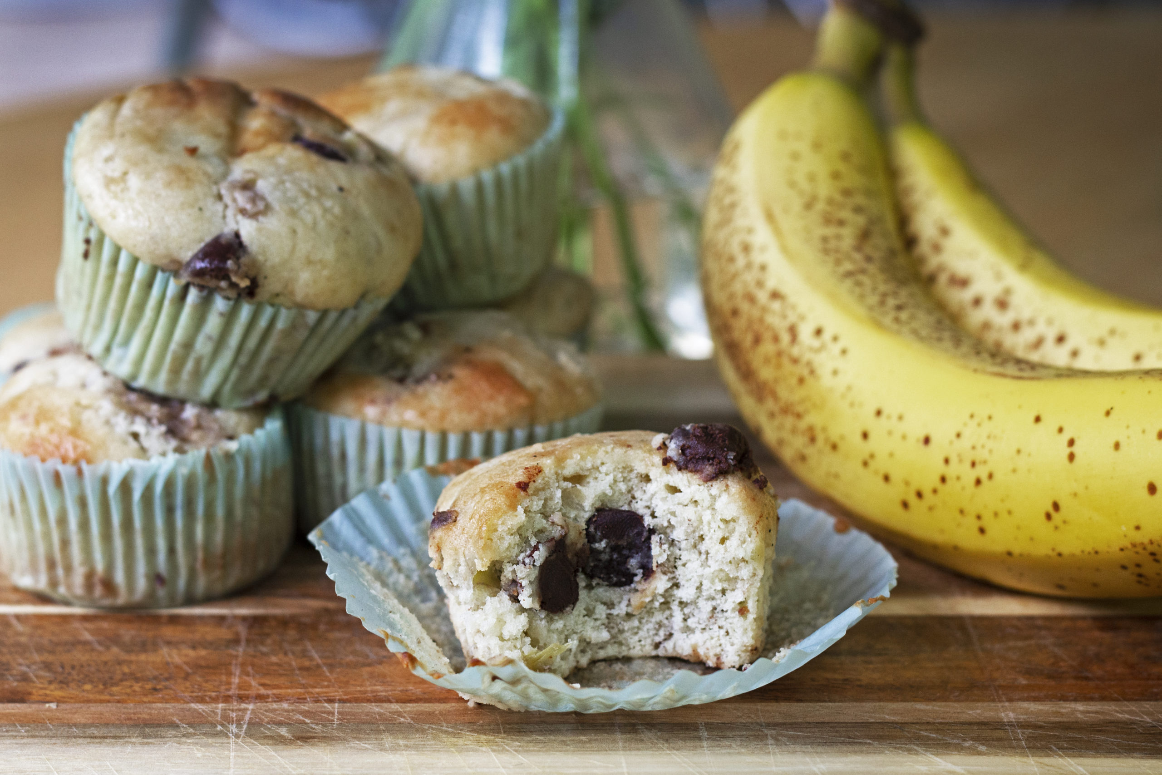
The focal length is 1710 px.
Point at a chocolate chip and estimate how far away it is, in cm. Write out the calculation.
Pixel: (710, 450)
Edge pixels: (666, 443), (753, 460)
Apparent size = √((753 - 666)² + (460 - 443)²) = 89 px
Real size ≈ 1.7 cm
Depth = focal length × real size / apparent size = 1710 × 1.7 / 89 = 32.7 cm
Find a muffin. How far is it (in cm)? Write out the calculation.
Pixel: (228, 239)
Edge pixels: (64, 243), (420, 236)
Apparent size = √((420 - 64)² + (243 - 236)²) = 356 px
Real size ≈ 7.3 cm
Depth = focal length × real size / apparent size = 1710 × 7.3 / 356 = 35.1 cm
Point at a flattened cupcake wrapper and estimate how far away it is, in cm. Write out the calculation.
Pixel: (435, 655)
Edge pixels: (337, 590), (876, 604)
Apparent size = √((876 - 337)² + (604 - 590)²) = 539 px
Real size ≈ 11.0 cm
Depth = focal length × real size / apparent size = 1710 × 11.0 / 539 = 34.9 cm
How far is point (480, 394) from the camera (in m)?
0.38
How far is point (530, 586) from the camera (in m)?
0.33
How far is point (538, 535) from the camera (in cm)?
32.9
